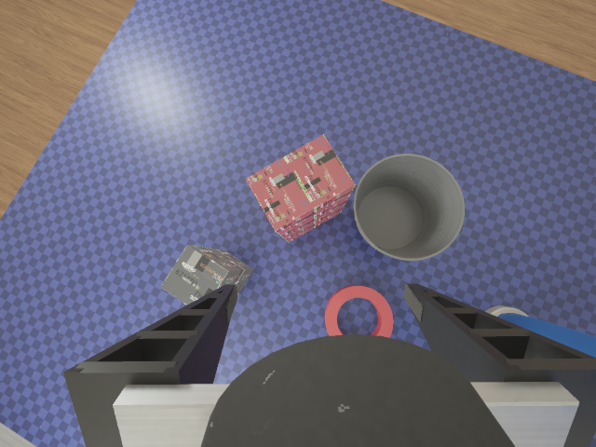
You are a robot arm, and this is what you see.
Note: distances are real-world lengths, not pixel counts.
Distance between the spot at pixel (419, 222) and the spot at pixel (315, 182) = 0.274 meters
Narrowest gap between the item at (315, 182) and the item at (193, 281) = 0.081 meters
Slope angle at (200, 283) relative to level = 0°
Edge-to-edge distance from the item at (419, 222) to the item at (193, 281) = 0.190 meters
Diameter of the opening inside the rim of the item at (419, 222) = 0.157 meters
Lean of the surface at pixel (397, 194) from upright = 89°
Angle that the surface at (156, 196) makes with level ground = 0°
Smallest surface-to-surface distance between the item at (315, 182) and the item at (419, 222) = 0.010 meters
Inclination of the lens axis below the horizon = 81°
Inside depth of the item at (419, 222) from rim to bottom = 0.107 meters
